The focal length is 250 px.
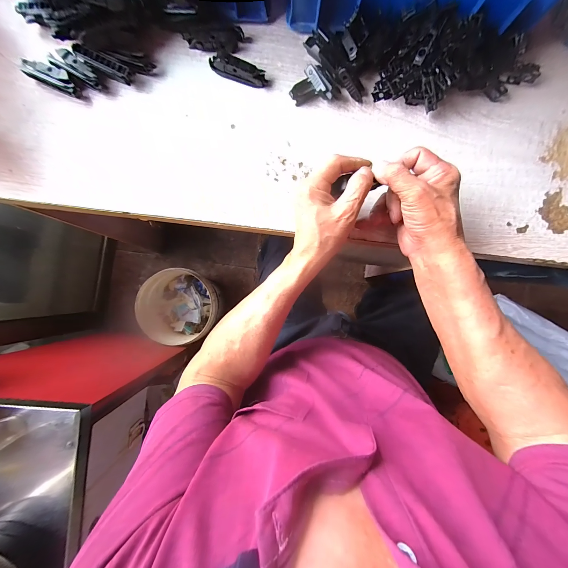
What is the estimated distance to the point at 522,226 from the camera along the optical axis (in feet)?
1.14

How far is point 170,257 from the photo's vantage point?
3.592 ft

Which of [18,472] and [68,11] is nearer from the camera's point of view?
[68,11]

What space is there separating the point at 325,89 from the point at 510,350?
377 millimetres

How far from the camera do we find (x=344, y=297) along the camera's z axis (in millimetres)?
1138

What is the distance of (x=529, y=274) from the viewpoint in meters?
0.43

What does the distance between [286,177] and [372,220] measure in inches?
5.24

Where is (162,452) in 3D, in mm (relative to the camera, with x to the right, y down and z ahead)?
(-113, 156, 230)

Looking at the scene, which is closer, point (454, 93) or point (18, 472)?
point (454, 93)

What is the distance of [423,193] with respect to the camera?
9.72 inches

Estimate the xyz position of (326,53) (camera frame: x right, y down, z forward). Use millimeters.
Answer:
(57, -310, 334)

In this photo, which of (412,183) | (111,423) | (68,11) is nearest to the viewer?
(412,183)

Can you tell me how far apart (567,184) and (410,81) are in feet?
0.87

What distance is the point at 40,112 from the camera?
34.6 centimetres

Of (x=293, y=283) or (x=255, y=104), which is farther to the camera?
(x=255, y=104)

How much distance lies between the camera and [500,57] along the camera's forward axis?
1.074ft

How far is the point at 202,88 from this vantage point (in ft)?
1.13

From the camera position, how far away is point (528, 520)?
0.18 m

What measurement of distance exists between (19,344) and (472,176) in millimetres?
1543

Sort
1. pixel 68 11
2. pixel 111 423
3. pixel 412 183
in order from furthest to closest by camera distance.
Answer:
1. pixel 111 423
2. pixel 68 11
3. pixel 412 183

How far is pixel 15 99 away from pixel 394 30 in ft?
1.73

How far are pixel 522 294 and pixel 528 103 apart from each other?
46.88 inches

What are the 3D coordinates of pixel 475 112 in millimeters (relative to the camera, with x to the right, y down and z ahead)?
(273, -245, 355)
